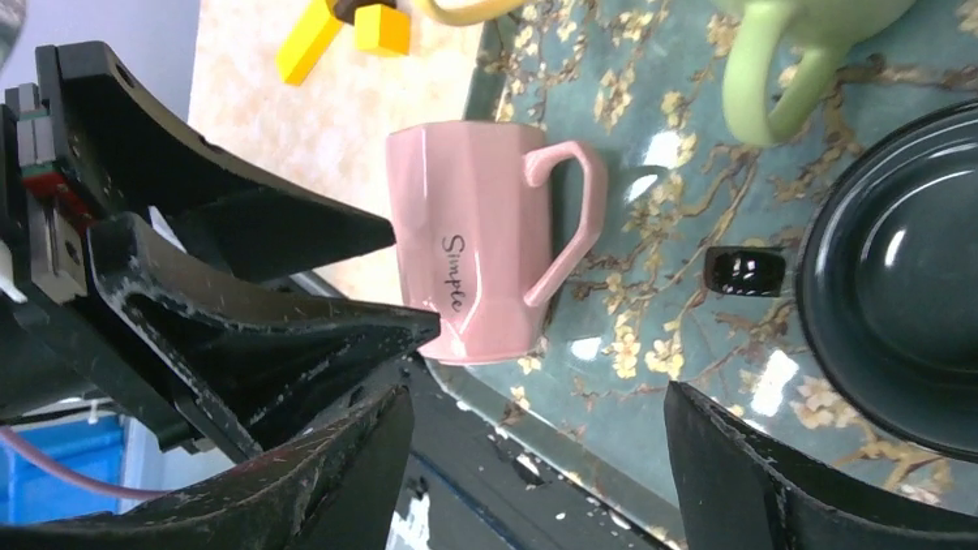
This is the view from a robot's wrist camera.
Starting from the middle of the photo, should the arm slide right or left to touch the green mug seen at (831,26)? Right
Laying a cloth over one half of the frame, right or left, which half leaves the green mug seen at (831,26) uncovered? Left
